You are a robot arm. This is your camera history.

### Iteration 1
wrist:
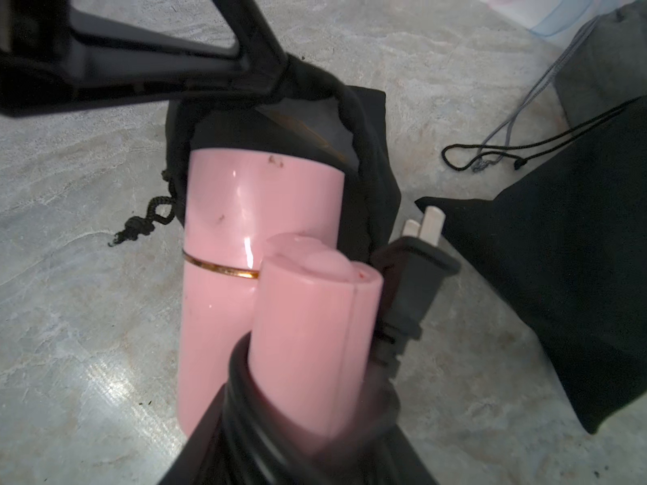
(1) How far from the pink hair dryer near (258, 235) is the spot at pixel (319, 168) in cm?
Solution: 2.9 centimeters

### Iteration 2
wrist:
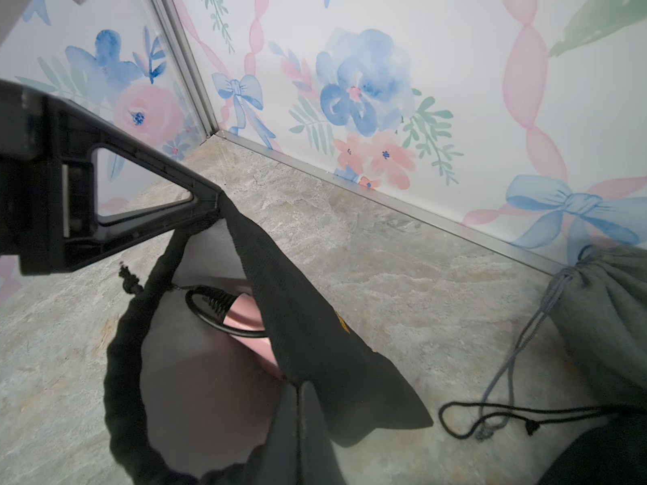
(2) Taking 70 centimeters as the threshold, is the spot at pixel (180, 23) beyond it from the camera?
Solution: no

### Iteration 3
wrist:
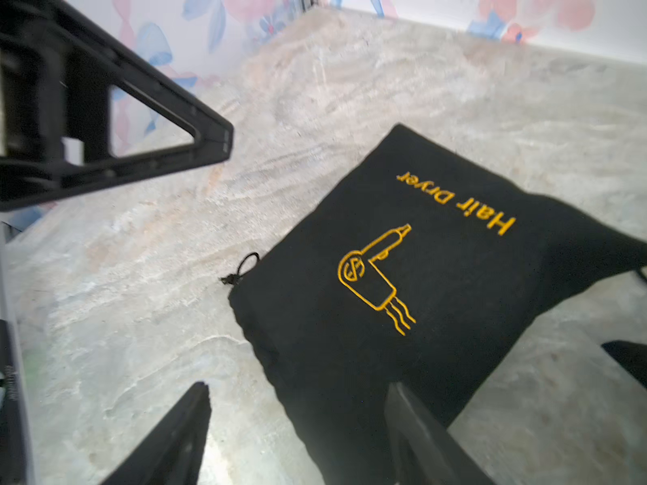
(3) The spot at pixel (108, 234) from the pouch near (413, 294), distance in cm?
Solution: 39.5 centimeters
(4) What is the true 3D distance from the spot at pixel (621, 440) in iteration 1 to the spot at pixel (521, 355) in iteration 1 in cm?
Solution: 10.1 centimeters
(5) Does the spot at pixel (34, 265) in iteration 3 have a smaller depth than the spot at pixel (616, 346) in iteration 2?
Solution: no

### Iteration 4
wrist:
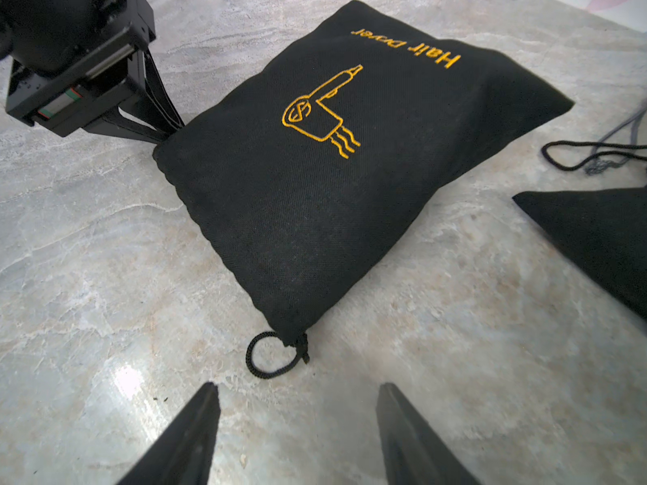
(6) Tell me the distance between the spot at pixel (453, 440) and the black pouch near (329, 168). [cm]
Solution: 17.7 centimeters
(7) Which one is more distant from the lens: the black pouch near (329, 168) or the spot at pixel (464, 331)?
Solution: the spot at pixel (464, 331)
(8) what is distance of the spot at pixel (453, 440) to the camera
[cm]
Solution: 17.6 centimeters

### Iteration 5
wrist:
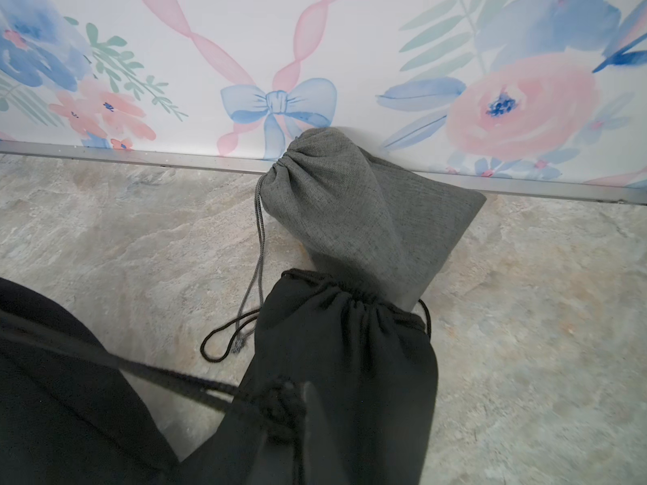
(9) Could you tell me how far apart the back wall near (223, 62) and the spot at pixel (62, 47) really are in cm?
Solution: 17.1 centimeters
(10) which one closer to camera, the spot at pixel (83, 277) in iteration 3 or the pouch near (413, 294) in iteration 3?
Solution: the pouch near (413, 294) in iteration 3
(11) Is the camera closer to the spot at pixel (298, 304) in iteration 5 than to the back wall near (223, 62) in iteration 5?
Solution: yes
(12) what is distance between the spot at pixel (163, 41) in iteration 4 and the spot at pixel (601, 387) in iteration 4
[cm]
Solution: 52.1 centimeters
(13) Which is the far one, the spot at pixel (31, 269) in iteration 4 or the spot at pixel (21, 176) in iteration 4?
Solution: the spot at pixel (21, 176) in iteration 4
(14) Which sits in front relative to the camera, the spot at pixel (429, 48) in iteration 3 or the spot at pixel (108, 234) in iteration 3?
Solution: the spot at pixel (108, 234) in iteration 3
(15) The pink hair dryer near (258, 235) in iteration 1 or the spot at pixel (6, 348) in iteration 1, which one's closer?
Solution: the pink hair dryer near (258, 235) in iteration 1
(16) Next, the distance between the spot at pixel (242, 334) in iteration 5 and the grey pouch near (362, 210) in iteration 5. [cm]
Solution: 16.9 centimeters
